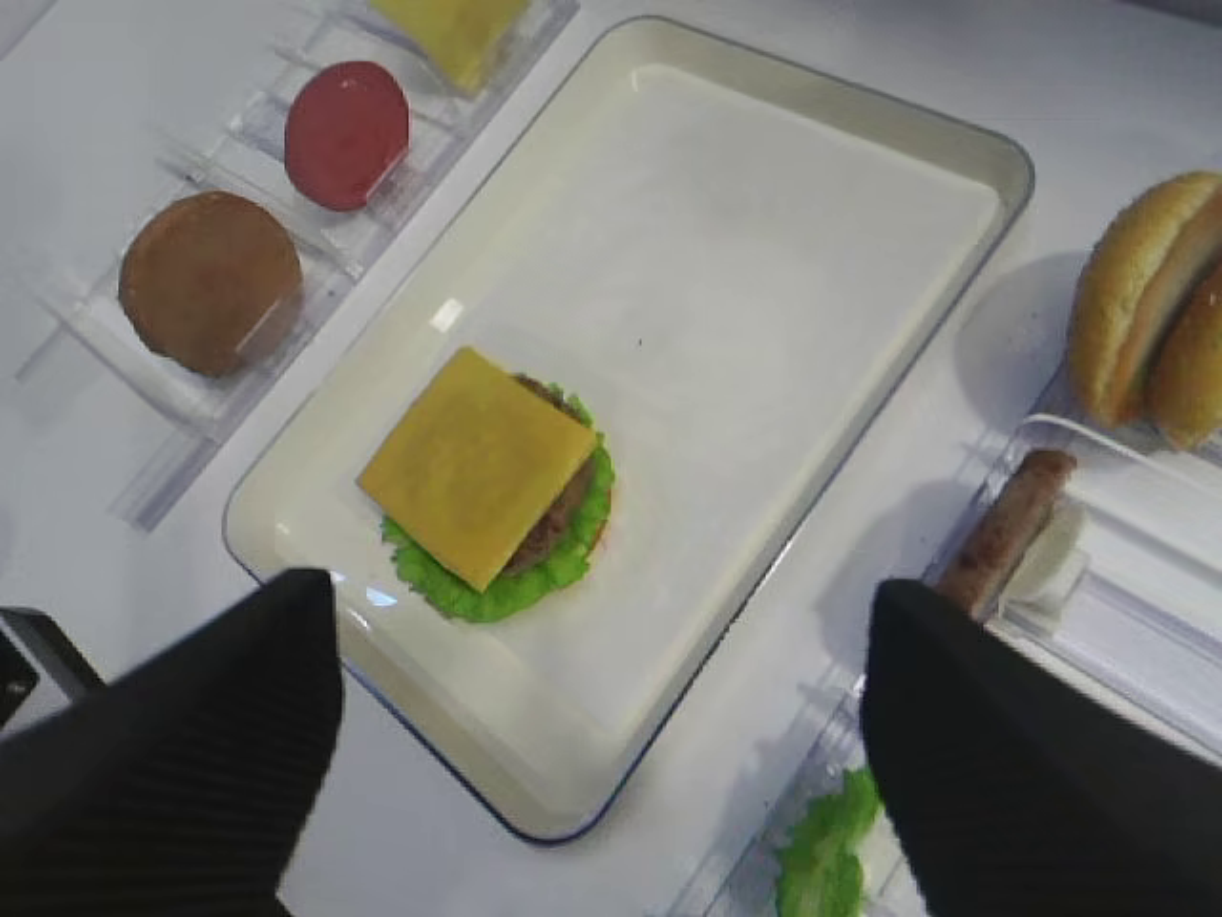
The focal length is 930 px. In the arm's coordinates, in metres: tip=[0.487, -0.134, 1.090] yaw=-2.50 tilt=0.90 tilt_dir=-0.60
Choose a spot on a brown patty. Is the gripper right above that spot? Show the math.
Brown patty: pixel (210, 266)
Where the gripper would land: (887, 794)
Error right in the picture ≈ -0.296 m
Error up in the picture ≈ 0.256 m
Picture right, in the arm's axes = (cos(yaw), sin(yaw)) = (cos(-2.50), sin(-2.50)) = (-0.801, -0.598)
Picture up, in the arm's axes = (-sin(yaw), cos(yaw)) = (0.598, -0.801)
Move = error right · picture right + error up · picture up = -0.296 · (-0.801, -0.598) + 0.256 · (0.598, -0.801) = (0.390, -0.028) m
Goal = tip + move = (0.487, -0.134) + (0.390, -0.028) = (0.877, -0.162) m
Length of the move = √(0.390² + (-0.028)²) = 0.391 m
Lined up (within 0.02 m)? 0.391 ≥ 0.02, so no
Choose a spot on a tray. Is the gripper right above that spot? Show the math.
Tray: pixel (669, 253)
Where the gripper would land: (887, 794)
Error right in the picture ≈ -0.076 m
Error up in the picture ≈ 0.264 m
Picture right, in the arm's axes = (cos(yaw), sin(yaw)) = (cos(-2.50), sin(-2.50)) = (-0.801, -0.598)
Picture up, in the arm's axes = (-sin(yaw), cos(yaw)) = (0.598, -0.801)
Move = error right · picture right + error up · picture up = -0.076 · (-0.801, -0.598) + 0.264 · (0.598, -0.801) = (0.219, -0.166) m
Goal = tip + move = (0.487, -0.134) + (0.219, -0.166) = (0.706, -0.300) m
Length of the move = √(0.219² + (-0.166)²) = 0.275 m
Lined up (within 0.02 m)? 0.275 ≥ 0.02, so no
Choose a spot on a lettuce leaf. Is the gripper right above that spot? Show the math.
Lettuce leaf: pixel (510, 593)
Where the gripper would land: (887, 794)
Error right in the picture ≈ -0.144 m
Error up in the picture ≈ 0.083 m
Picture right, in the arm's axes = (cos(yaw), sin(yaw)) = (cos(-2.50), sin(-2.50)) = (-0.801, -0.598)
Picture up, in the arm's axes = (-sin(yaw), cos(yaw)) = (0.598, -0.801)
Move = error right · picture right + error up · picture up = -0.144 · (-0.801, -0.598) + 0.083 · (0.598, -0.801) = (0.165, 0.020) m
Goal = tip + move = (0.487, -0.134) + (0.165, 0.020) = (0.652, -0.114) m
Length of the move = √(0.165² + 0.020²) = 0.166 m
Lined up (within 0.02 m)? 0.166 ≥ 0.02, so no
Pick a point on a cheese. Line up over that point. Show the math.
Cheese: pixel (478, 459)
Where the gripper would land: (887, 794)
Error right in the picture ≈ -0.151 m
Error up in the picture ≈ 0.138 m
Picture right, in the arm's axes = (cos(yaw), sin(yaw)) = (cos(-2.50), sin(-2.50)) = (-0.801, -0.598)
Picture up, in the arm's axes = (-sin(yaw), cos(yaw)) = (0.598, -0.801)
Move = error right · picture right + error up · picture up = -0.151 · (-0.801, -0.598) + 0.138 · (0.598, -0.801) = (0.203, -0.020) m
Goal = tip + move = (0.487, -0.134) + (0.203, -0.020) = (0.690, -0.154) m
Length of the move = √(0.203² + (-0.020)²) = 0.204 m
Lined up to begin with (within 0.02 m)? 0.204 ≥ 0.02, so no
